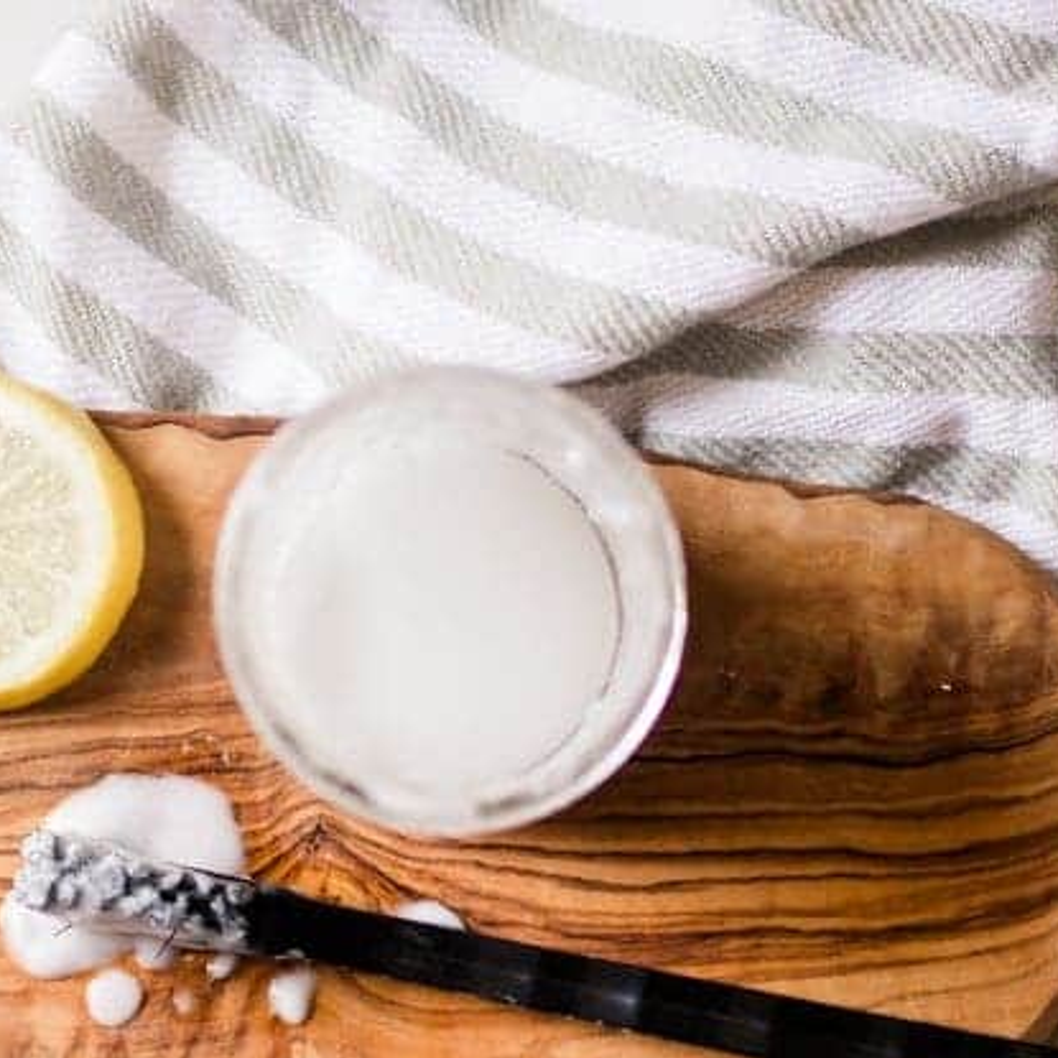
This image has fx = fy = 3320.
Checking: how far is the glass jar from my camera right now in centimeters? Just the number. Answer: 53.0
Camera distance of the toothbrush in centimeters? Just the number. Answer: 54.7
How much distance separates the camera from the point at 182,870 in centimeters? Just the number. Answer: 54.1
